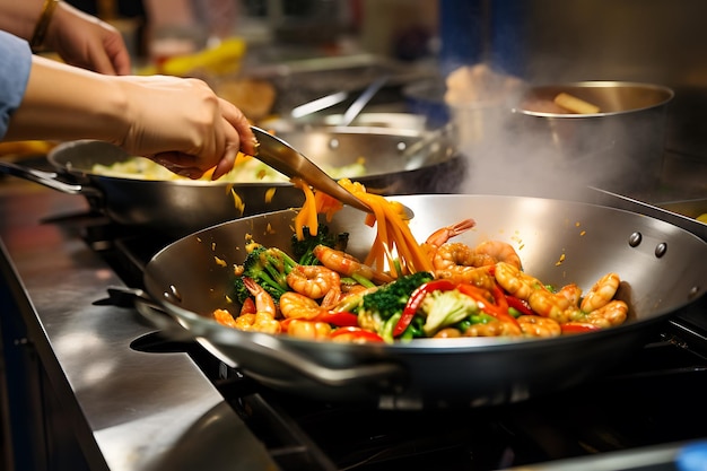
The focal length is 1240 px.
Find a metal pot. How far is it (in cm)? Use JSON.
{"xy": [595, 134], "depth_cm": 151.7}
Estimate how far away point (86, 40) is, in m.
1.663
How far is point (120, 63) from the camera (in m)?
1.722
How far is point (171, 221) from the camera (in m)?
1.545
